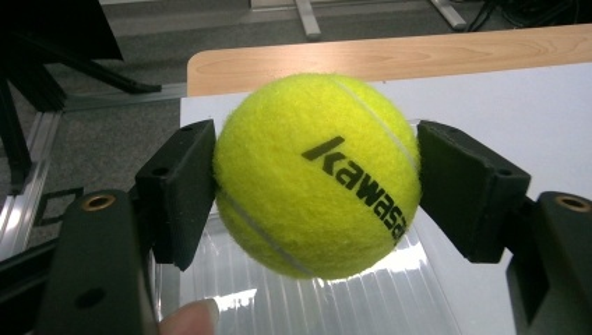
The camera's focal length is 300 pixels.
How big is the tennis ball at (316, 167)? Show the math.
True span ≈ 5.3 cm
Edges: (316, 74), (316, 277)
Span in pixels = 277 − 74 = 203 px
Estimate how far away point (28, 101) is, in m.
1.089
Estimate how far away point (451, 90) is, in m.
0.311
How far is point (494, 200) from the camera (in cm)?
7.2
